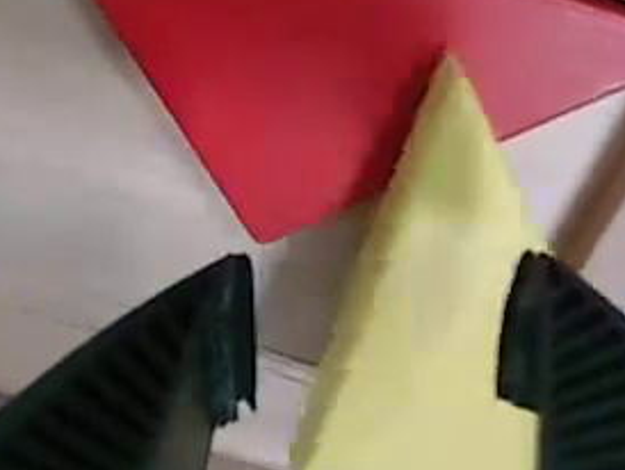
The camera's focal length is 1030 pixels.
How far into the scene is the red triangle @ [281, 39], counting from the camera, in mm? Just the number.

134

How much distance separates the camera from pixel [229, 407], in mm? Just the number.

122

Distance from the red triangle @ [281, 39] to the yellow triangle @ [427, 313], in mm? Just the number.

43

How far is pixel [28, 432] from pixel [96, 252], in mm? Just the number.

67

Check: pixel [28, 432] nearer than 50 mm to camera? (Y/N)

N

